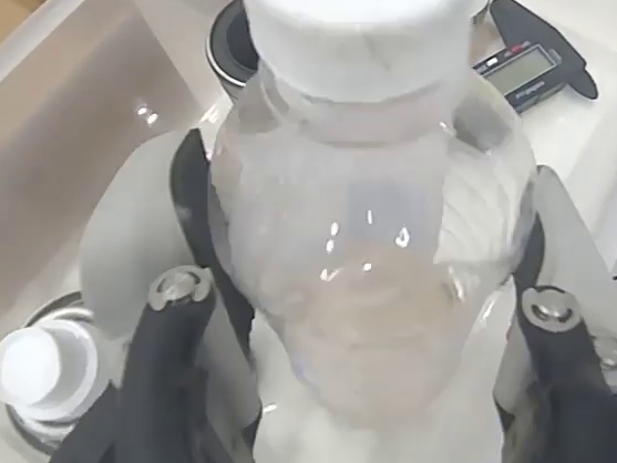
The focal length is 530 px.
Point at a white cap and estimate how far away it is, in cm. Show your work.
Position in the image: (42, 369)
Endpoints: (33, 326), (57, 421)
Span in the image = √((57 - 33)² + (421 - 326)²) = 98 px
Actual span ≈ 2.2 cm
Distance from the camera = focal length × actual span / span in the image = 530 × 2.2 / 98 = 11.9 cm
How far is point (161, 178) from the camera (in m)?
0.11
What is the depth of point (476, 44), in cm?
27.3
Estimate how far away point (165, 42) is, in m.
0.22
